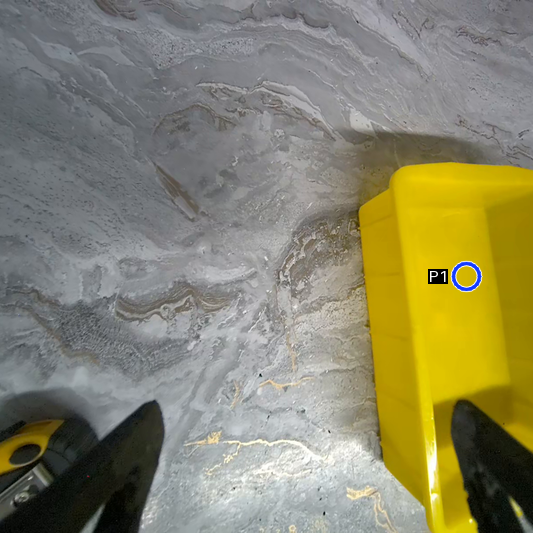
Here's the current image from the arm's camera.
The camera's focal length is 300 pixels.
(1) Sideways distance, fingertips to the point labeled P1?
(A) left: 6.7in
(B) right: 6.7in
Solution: (B)
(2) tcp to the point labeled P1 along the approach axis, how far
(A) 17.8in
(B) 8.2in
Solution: (B)
